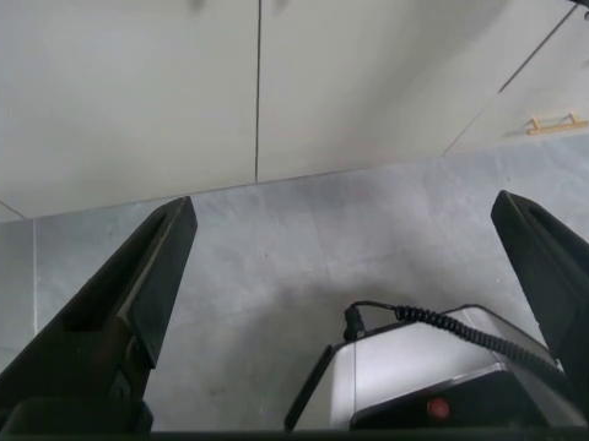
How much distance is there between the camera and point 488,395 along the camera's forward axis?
0.550 m

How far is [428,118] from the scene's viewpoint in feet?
2.191

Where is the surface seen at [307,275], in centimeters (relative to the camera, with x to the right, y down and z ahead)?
(2.9, 11.2, 82.7)

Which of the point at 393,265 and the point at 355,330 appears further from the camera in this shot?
the point at 393,265

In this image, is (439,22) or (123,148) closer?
(439,22)

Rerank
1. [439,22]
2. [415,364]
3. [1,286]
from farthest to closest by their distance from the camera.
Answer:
1. [1,286]
2. [415,364]
3. [439,22]

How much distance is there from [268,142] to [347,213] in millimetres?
313

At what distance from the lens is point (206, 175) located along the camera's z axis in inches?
27.07

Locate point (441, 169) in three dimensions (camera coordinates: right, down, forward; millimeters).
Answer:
(352, -121, 941)

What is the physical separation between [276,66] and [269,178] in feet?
0.973

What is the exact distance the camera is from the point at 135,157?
588 millimetres

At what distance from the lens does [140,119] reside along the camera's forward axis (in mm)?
512

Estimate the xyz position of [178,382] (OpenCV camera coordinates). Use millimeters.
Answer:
(-204, 290, 723)

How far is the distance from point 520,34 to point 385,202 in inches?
17.67

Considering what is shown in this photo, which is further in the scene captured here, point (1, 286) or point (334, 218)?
point (334, 218)

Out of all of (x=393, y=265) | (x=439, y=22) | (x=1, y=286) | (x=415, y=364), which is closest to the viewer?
(x=439, y=22)

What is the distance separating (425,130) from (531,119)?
0.236 meters

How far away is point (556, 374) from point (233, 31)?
0.630 meters

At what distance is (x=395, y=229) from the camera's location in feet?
2.910

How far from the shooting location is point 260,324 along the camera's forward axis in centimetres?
77.8

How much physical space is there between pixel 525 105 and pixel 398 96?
0.285 m

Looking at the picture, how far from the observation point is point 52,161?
21.65 inches

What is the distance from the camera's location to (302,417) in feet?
1.761
